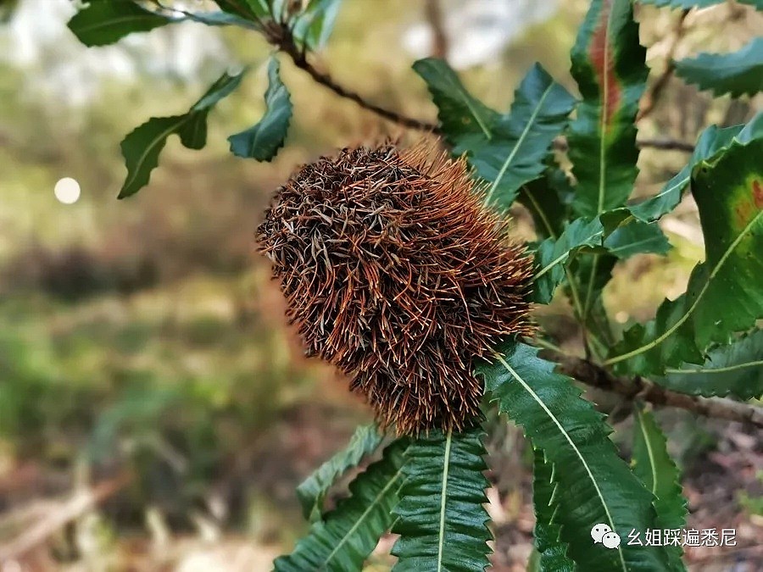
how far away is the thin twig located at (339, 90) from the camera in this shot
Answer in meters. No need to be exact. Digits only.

0.31

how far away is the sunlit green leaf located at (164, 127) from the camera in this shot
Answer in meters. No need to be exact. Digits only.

0.27

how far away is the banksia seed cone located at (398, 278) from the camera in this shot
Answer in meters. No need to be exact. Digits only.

0.21

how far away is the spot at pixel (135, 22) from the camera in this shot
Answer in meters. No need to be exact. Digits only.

0.28

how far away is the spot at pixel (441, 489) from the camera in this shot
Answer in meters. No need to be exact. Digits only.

0.22

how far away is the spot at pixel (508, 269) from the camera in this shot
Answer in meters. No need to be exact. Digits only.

0.22

